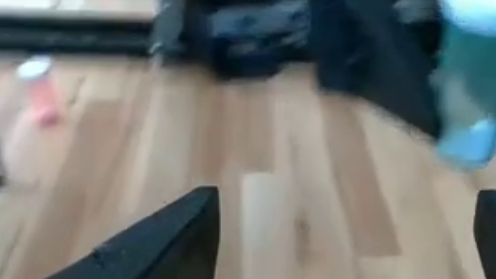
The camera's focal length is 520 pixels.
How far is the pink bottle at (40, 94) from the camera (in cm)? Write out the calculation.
True size ≈ 6.7 cm
Endpoints: (32, 59), (47, 125)
Size in pixels = √((47 - 32)² + (125 - 59)²) = 68 px
Distance = focal length · true size / size in pixels = 520 · 6.7 / 68 = 51.2 cm
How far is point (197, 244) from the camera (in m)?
0.088
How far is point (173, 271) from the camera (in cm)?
7.7
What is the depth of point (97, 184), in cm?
45.7
